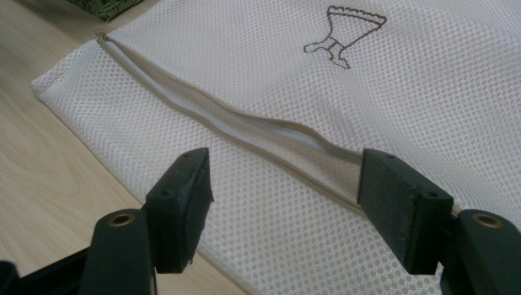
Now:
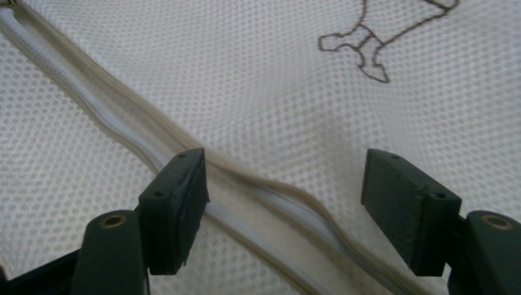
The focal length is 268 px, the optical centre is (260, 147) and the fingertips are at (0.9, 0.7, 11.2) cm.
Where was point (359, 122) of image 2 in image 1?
[332, 91]
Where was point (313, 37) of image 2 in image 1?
[300, 45]
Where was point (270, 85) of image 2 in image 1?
[276, 73]
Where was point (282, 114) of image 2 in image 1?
[286, 90]
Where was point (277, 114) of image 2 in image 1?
[283, 90]
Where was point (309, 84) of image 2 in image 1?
[300, 71]
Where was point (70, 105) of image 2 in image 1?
[148, 95]
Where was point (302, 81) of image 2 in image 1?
[296, 70]
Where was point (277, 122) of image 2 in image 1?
[283, 95]
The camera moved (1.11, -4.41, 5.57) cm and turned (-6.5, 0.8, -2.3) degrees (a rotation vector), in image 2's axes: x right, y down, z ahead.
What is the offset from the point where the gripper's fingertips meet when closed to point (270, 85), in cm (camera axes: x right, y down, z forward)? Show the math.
In image 1: (276, 73)
Lens distortion: small
Corrected for the turn = (276, 73) rotated by (6.5, -0.8, 2.3) degrees = (276, 40)
Shift in y = 40 − 85 = -45 px
Pixels from centre = 40 − 147 = -107 px
Depth = (focal length × move down − pixels from centre × move ahead) ÷ shift = (268 × (-4.41) − (-107) × 5.57) ÷ (-45) = (-1181.88 − (-595.99)) ÷ (-45) = -585.89 ÷ (-45) = 13.0 cm
Right of the camera = (x − centre x) × depth ÷ focal length = (270 − 260) × 13.0 ÷ 268 = 0.5 cm
Down from the camera = (y − centre y) × depth ÷ focal length = (85 − 147) × 13.0 ÷ 268 = -3.0 cm
From the fingertips = (right, down, depth) − fingertips = (0.5, -3.0, 13.0) − (0.9, 0.7, 11.2) = (-0.4, -3.7, 1.8) cm
Between the fingers? no
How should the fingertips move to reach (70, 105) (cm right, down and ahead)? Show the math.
In image 1: (148, 95)
Lens distortion: small
Corrected for the turn = (148, 95) rotated by (6.5, -0.8, 2.3) degrees = (143, 57)
Shift in x = 143 − 70 = 73 px
Pixels from centre = 143 − 260 = -117 px
Depth = (focal length × move right − pixels from centre × move ahead) ÷ shift = (268 × 1.11 − (-117) × 5.57) ÷ 73 = (297.48 − (-651.69)) ÷ 73 = 949.17 ÷ 73 = 13.0 cm
Right of the camera = (x − centre x) × depth ÷ focal length = (70 − 260) × 13.0 ÷ 268 = -9.2 cm
Down from the camera = (y − centre y) × depth ÷ focal length = (105 − 147) × 13.0 ÷ 268 = -2.0 cm
From the fingertips = (right, down, depth) − fingertips = (-9.2, -2.0, 13.0) − (0.9, 0.7, 11.2) = (-10.1, -2.7, 1.8) cm
Between the fingers? no
